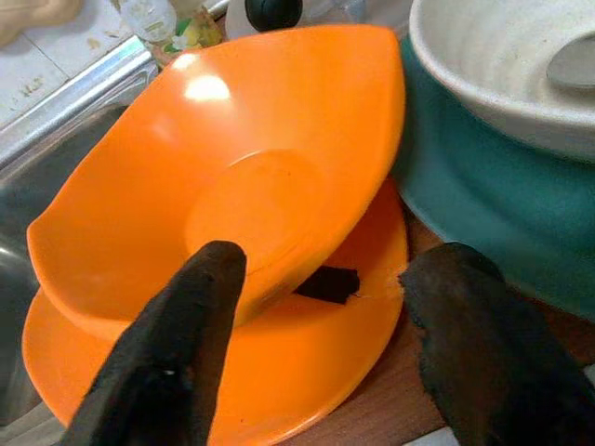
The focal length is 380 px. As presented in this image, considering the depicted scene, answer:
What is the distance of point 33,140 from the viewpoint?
52.3cm

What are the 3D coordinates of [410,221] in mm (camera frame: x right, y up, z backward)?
(51, 0, -170)

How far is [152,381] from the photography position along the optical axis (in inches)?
2.24

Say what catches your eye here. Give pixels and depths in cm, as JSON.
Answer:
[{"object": "bowl", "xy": [232, 177], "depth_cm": 24.3}, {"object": "teal plate", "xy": [464, 203], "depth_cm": 14.5}]

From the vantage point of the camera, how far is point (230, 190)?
238 millimetres

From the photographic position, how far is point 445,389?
0.078 m

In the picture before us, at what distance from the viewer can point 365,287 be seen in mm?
160

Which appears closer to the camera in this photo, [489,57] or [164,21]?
[489,57]

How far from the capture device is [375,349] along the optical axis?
143mm

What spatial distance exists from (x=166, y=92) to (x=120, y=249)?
108mm

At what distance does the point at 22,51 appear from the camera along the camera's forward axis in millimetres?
489

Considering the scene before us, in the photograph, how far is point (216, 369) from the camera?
0.244 feet

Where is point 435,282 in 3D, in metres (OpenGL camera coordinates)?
(0.031, -0.014, -0.083)

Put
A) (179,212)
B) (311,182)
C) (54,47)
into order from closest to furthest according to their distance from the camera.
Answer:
(311,182) → (179,212) → (54,47)

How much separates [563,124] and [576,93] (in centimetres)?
7.8

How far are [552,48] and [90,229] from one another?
0.838ft

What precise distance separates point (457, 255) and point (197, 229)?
17.8cm

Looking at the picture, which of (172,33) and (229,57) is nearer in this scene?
(229,57)
